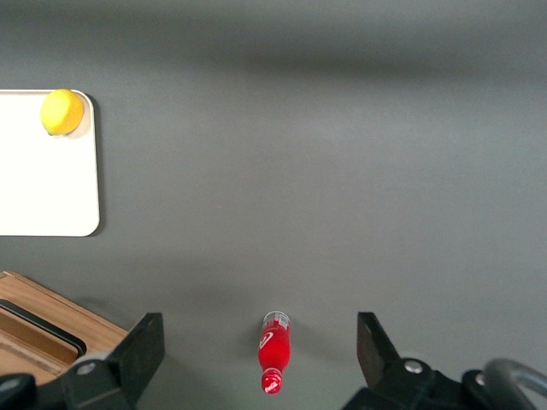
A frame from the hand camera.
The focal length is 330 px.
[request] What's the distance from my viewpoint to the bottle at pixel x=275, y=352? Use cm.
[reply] ~51.1 cm.
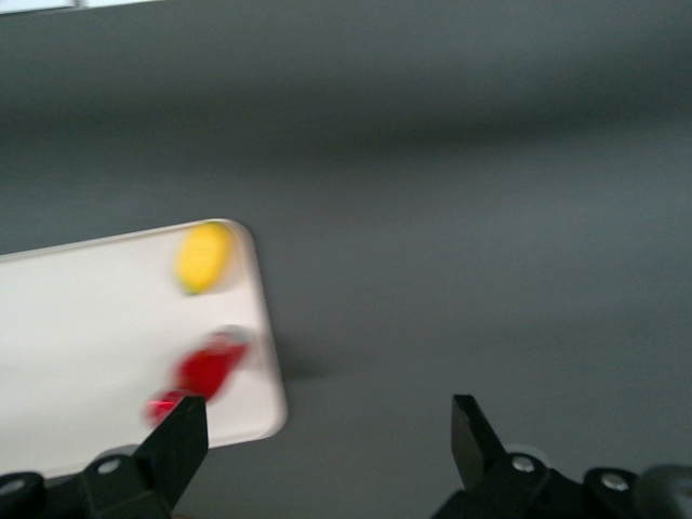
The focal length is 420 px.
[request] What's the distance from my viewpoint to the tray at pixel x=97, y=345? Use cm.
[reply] ~48.9 cm.
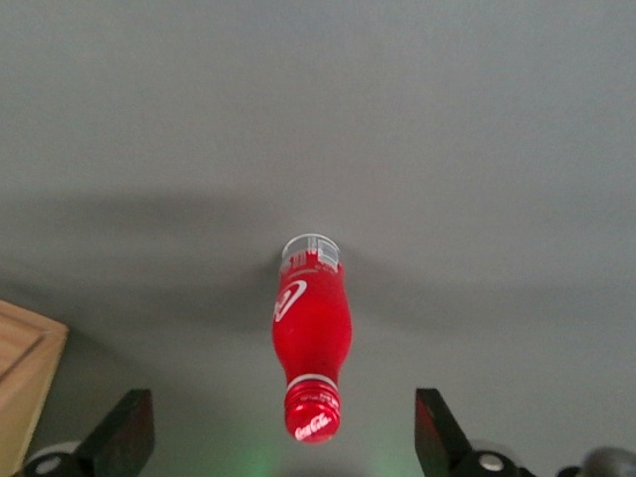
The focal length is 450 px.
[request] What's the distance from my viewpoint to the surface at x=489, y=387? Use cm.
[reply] ~42.7 cm.
